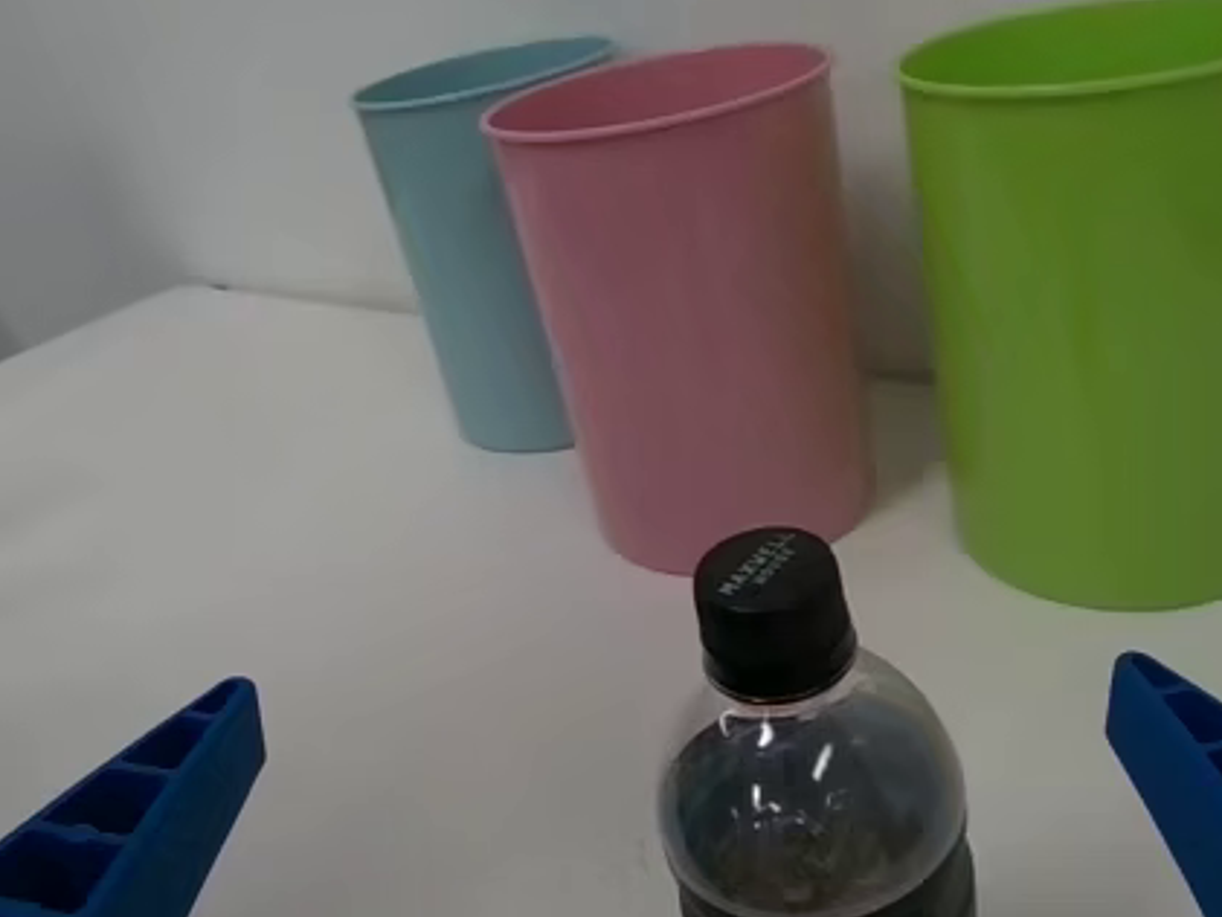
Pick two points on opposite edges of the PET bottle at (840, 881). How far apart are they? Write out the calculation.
True size ≈ 6.4 cm
Opposite edges: (681, 916), (970, 854)
Size in the image = √((970 − 681)² + (916 − 854)²) = 296 px
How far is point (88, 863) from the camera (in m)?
0.112
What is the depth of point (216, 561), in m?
0.648
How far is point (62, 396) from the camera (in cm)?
95.4
